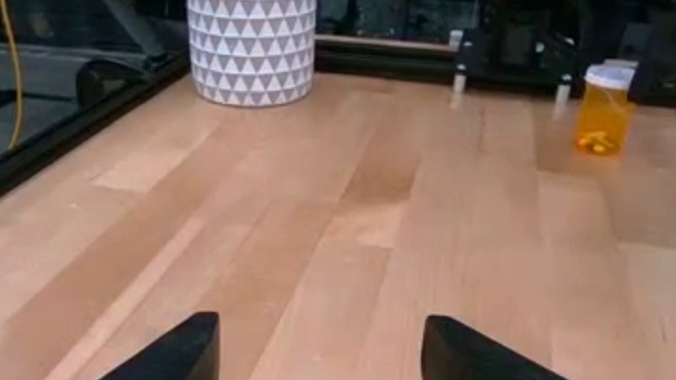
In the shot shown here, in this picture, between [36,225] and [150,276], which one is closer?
[150,276]

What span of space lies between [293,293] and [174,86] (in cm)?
40.8

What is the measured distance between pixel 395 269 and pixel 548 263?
3.88 inches

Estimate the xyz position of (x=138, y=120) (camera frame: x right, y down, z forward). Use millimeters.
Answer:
(-197, -69, 592)

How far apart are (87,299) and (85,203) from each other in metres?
0.12

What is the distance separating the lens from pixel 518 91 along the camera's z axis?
0.72 m

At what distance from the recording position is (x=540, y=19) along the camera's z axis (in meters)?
0.68

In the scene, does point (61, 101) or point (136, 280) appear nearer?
point (136, 280)

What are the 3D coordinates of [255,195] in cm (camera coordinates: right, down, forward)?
(-6.3, 0.5, 46.1)

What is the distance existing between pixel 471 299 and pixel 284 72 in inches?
14.03

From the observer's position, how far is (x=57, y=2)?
3.40 m

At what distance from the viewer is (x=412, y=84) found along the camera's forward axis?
73.0 centimetres

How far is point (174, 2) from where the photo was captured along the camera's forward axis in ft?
6.75

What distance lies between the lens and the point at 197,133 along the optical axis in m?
0.57

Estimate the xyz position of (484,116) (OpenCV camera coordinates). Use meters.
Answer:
(0.145, -0.073, 0.647)

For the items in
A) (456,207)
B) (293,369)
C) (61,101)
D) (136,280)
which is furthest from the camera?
(61,101)

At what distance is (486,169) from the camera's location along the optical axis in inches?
20.72

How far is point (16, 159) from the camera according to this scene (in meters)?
0.46

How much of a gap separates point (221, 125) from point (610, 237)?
0.35 meters

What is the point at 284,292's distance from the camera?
0.35 metres

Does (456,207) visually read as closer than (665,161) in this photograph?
Yes

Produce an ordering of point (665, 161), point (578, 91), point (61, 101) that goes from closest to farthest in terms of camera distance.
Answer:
point (665, 161) < point (578, 91) < point (61, 101)

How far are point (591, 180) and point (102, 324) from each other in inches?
15.54
